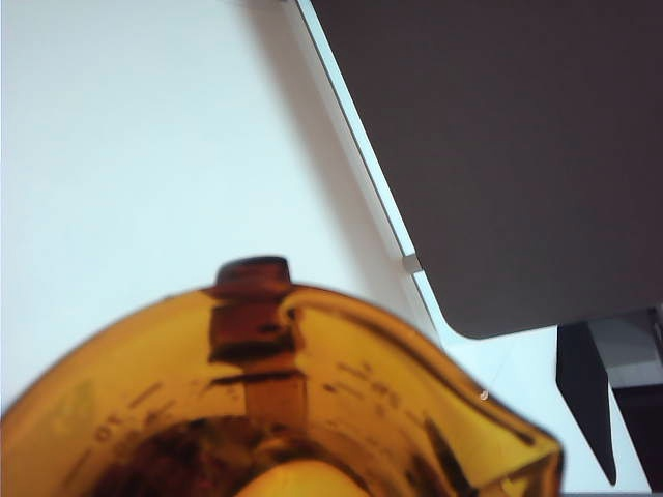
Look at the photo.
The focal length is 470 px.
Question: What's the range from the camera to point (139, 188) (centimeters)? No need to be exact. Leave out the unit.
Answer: 30

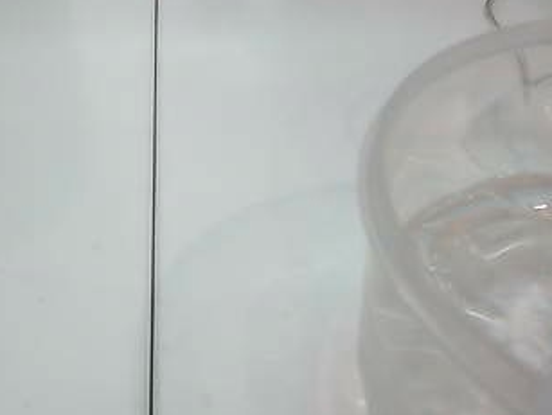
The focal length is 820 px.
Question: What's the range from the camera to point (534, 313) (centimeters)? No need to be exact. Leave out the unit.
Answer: 25

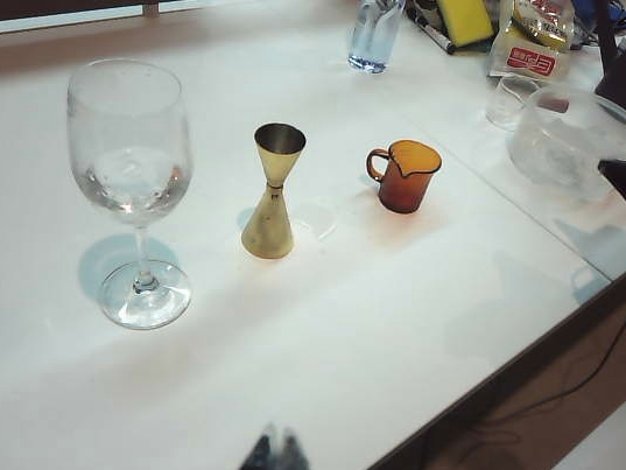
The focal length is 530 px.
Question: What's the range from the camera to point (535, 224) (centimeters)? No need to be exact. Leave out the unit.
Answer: 62

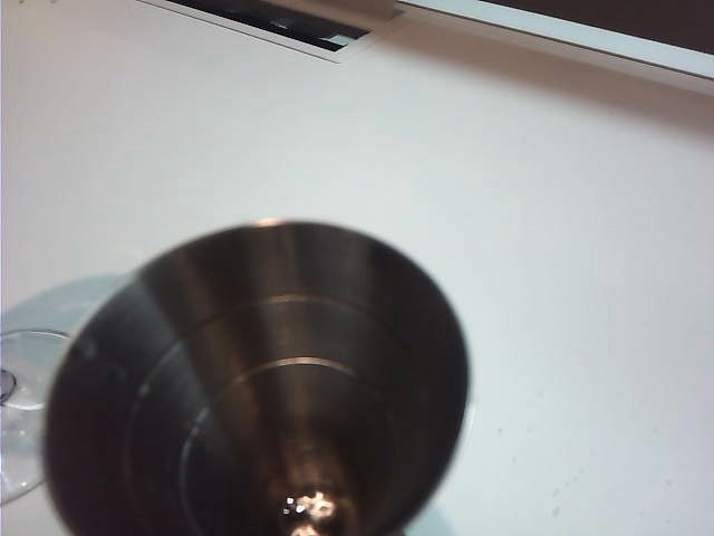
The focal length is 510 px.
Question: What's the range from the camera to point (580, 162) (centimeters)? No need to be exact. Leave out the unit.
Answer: 32

